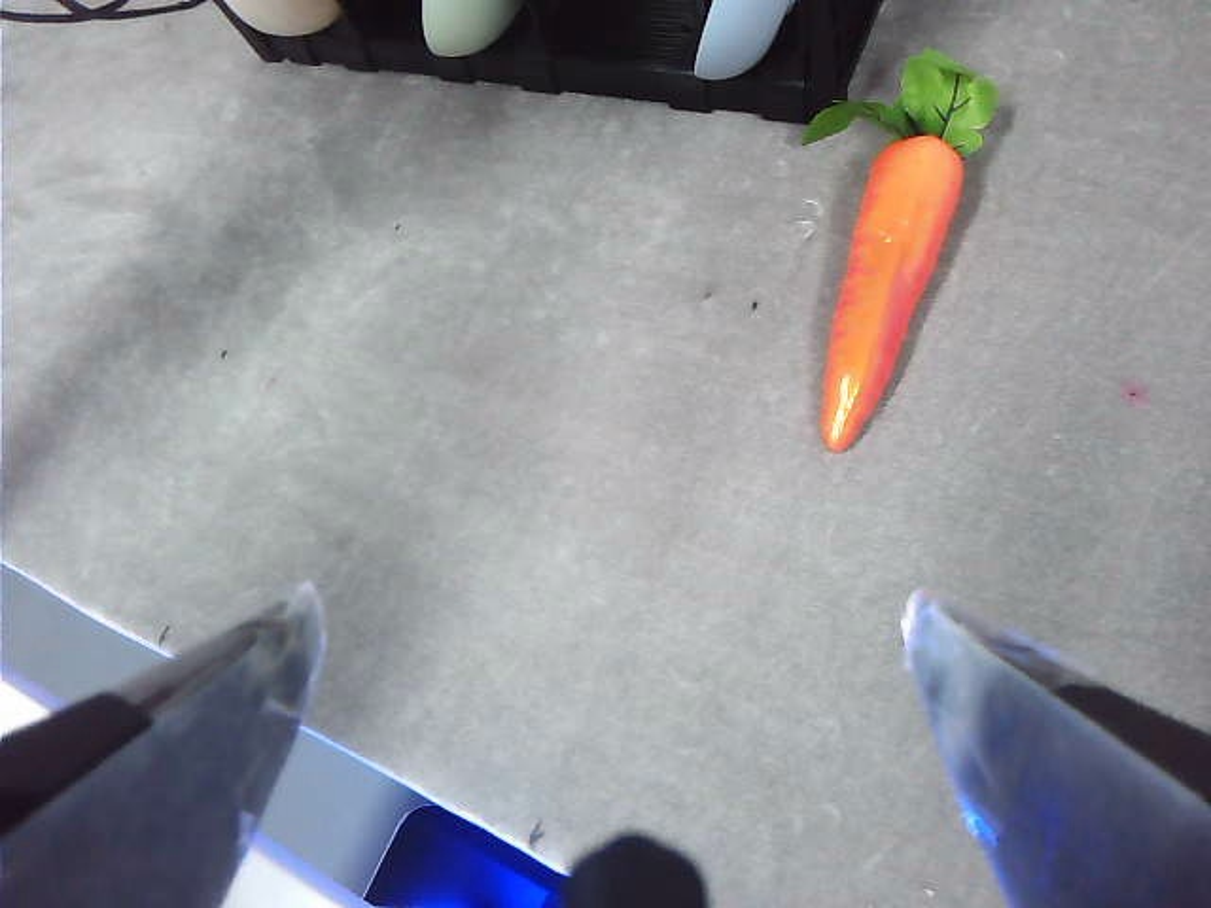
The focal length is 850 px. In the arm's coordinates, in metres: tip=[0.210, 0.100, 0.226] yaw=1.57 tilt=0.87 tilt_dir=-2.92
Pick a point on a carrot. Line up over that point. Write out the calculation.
Carrot: pixel (939, 114)
Spot straight below the gripper: (758, 775)
Error right in the picture ≈ 0.102 m
Error up in the picture ≈ 0.266 m
Picture right, in the arm's axes = (cos(yaw), sin(yaw)) = (cos(1.57), sin(1.57)) = (0.001, 1.000)
Picture up, in the arm's axes = (-sin(yaw), cos(yaw)) = (-1.000, 0.001)
Move = error right × picture right + error up × picture up = 0.102 × (0.001, 1.000) + 0.266 × (-1.000, 0.001) = (-0.266, 0.102) m
Goal = tip + move = (0.210, 0.100) + (-0.266, 0.102) = (-0.056, 0.202) m
Distance to move = √((-0.266)² + 0.102²) = 0.285 m
Lined up before the move (within 0.02 m)? 0.285 ≥ 0.02, so no
